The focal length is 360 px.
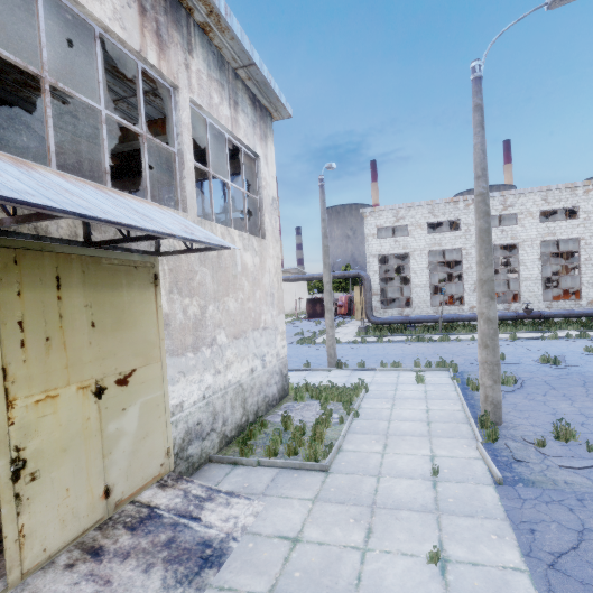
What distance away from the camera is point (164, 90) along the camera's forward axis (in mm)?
11270

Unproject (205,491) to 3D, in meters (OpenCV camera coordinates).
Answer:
(-1.57, 3.40, 6.22)

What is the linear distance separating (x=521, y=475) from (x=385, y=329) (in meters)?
24.9

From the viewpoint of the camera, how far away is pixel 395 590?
4.05 metres

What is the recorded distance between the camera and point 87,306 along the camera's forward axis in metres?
5.31

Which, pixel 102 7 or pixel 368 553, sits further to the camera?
pixel 102 7

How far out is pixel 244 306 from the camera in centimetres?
997

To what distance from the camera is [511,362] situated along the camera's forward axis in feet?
49.6

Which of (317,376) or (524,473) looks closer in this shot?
(524,473)

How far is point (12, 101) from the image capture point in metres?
11.7

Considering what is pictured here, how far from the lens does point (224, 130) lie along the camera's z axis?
981cm

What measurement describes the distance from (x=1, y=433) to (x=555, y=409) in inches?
460

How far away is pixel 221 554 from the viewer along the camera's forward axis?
490 centimetres

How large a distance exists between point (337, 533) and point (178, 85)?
884 centimetres

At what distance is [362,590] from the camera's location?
4.10 m

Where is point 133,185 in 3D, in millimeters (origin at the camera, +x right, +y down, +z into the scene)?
(-6280, -4283, 14432)

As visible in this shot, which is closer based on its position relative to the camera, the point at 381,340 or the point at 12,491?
the point at 12,491

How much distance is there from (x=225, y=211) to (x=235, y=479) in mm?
9240

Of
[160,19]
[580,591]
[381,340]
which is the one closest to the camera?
[580,591]

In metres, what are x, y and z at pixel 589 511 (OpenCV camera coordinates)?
(4.42, 3.25, 5.09)

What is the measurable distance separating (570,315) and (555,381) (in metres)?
16.9

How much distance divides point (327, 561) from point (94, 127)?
1495cm

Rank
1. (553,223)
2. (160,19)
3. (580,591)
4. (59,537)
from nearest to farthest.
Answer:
1. (580,591)
2. (59,537)
3. (160,19)
4. (553,223)
